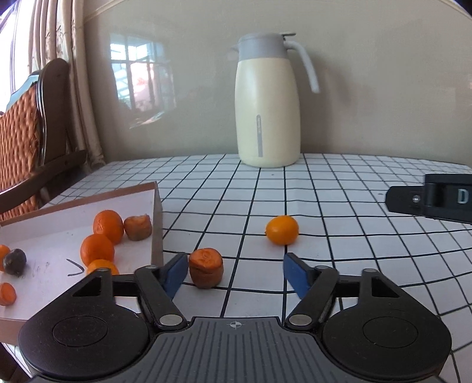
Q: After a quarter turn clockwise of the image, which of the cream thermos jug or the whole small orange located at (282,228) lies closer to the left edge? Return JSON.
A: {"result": "the whole small orange"}
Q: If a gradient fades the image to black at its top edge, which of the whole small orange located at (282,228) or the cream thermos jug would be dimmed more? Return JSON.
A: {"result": "the cream thermos jug"}
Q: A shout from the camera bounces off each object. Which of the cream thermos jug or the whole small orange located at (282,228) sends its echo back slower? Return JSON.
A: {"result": "the cream thermos jug"}
